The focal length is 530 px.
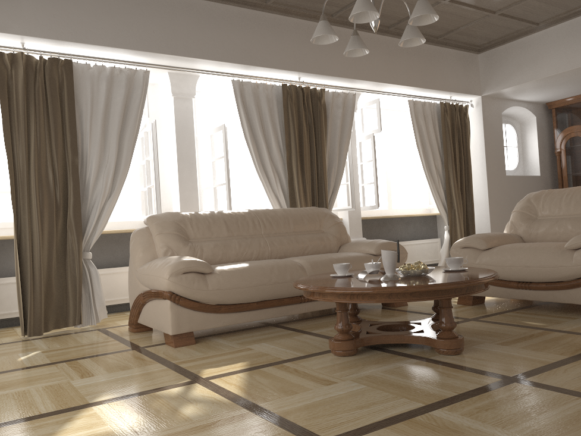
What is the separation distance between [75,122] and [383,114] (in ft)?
14.4

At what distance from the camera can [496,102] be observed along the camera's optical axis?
7.16 metres

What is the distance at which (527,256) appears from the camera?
3.75 m

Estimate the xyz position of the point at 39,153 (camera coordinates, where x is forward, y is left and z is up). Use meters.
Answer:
(4.12, 1.96, 0.50)

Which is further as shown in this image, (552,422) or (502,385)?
(502,385)

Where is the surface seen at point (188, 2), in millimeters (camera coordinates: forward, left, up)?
(4778, 919, 1950)

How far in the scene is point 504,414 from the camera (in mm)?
1844

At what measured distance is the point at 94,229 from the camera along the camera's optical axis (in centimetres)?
445

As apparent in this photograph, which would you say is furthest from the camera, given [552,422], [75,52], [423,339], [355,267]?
[75,52]

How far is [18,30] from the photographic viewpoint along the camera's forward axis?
158 inches

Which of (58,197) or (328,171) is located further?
(328,171)

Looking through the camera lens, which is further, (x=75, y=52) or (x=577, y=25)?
(x=577, y=25)

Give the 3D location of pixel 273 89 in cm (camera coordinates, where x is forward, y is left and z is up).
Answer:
(544, 18, 132)

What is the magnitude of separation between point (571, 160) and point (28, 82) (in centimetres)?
689

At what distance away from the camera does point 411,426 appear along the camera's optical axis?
1.80m

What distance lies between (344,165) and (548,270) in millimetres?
2729

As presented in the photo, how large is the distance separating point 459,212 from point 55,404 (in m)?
5.44

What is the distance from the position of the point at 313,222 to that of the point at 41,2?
2.80 metres

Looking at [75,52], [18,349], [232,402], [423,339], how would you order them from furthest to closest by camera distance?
[75,52], [18,349], [423,339], [232,402]

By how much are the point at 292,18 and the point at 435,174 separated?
2660 millimetres

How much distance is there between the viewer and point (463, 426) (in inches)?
69.5

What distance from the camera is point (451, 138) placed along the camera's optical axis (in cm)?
670

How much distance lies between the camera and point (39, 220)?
408 centimetres
